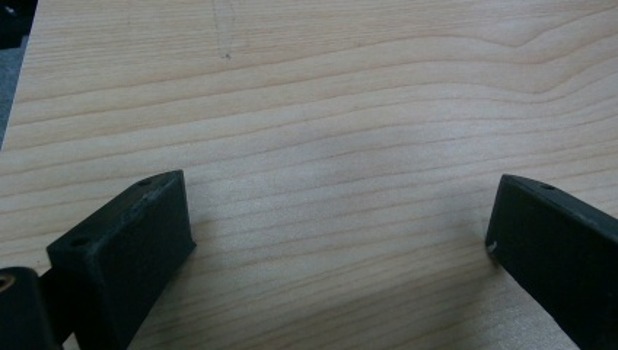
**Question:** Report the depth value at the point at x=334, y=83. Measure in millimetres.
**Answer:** Approximately 124 millimetres.

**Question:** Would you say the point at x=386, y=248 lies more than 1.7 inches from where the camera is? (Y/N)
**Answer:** Y.

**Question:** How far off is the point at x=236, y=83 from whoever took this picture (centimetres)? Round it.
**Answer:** That's 12 centimetres.

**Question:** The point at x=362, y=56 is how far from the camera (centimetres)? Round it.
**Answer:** Roughly 13 centimetres from the viewpoint.

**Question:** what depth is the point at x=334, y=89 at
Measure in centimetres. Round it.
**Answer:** That's 12 centimetres.

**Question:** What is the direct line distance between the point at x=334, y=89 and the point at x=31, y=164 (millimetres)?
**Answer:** ~111 millimetres

